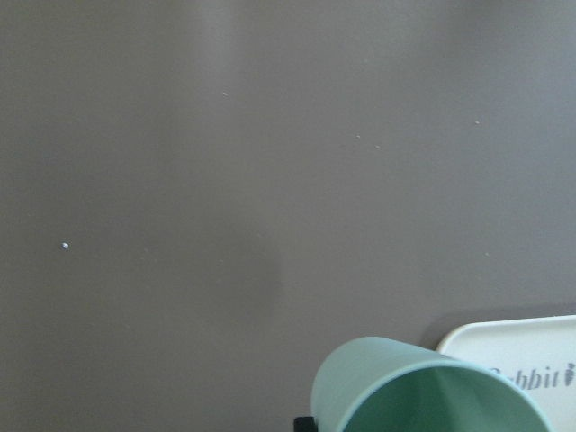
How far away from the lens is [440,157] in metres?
0.334

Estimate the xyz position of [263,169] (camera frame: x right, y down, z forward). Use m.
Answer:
(-0.019, -0.037, 0.316)

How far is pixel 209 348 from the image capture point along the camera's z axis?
29.1cm

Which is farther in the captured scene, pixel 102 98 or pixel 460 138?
pixel 460 138

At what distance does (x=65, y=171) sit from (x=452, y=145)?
0.295 meters

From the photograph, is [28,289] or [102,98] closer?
[28,289]

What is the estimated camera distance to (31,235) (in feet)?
0.954

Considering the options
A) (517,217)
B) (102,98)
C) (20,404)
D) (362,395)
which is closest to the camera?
(362,395)

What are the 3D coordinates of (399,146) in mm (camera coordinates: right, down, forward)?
(87, -57, 331)

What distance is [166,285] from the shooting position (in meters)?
0.295

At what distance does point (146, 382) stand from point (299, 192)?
0.171 m

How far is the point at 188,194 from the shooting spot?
1.006 feet

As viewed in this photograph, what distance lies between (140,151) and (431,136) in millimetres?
225

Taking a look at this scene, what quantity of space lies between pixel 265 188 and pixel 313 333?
0.366ft

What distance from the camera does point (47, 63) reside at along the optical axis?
311mm

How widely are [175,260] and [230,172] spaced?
7.6 cm

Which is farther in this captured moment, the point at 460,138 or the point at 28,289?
the point at 460,138

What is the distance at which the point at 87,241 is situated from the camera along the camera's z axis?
0.294m

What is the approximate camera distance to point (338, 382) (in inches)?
8.70

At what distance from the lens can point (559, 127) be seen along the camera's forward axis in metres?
0.349

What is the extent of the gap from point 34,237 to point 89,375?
10.3 centimetres

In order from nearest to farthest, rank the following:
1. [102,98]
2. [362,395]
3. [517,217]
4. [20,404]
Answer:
[362,395] → [20,404] → [102,98] → [517,217]

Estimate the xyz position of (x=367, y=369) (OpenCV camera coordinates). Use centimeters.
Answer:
(4.1, 7.8, 21.7)
